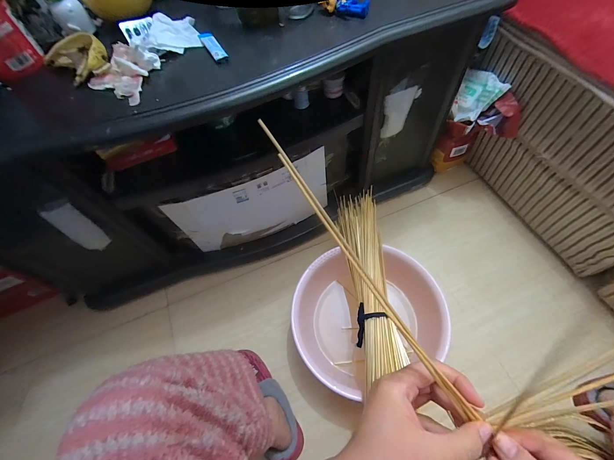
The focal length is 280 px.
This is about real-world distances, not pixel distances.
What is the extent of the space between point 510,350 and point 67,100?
3.635 feet

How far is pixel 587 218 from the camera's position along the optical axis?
675 mm

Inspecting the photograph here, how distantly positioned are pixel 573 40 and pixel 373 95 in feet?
1.431

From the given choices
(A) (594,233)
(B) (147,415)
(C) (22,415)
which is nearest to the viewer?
(B) (147,415)

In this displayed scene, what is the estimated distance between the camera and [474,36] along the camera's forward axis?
589 mm

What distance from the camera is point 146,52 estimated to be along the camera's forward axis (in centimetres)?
46.8

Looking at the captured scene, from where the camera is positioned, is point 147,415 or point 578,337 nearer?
point 147,415

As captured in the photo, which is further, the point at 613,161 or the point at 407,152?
the point at 407,152

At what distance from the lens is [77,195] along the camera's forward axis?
577mm

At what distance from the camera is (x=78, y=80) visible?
0.463m

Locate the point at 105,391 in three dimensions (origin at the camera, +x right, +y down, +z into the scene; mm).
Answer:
(-216, 174, 304)

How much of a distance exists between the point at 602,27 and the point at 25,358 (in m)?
1.721

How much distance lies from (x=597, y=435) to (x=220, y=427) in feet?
2.652

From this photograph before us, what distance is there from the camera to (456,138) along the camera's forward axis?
33.50 inches

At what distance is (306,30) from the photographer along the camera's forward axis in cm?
51.5

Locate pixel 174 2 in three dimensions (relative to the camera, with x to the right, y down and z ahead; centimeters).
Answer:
(-28.1, -48.5, 60.1)

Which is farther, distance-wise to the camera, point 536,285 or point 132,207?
point 536,285

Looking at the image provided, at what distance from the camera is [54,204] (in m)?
0.575

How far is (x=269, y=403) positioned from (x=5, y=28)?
80.8cm

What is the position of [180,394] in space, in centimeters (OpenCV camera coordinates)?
(-14.5, 18.9, 32.5)

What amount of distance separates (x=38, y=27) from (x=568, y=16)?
3.572ft

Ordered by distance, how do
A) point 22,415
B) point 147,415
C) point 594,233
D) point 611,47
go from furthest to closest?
point 22,415 > point 594,233 > point 611,47 > point 147,415

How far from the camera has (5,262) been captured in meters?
0.764
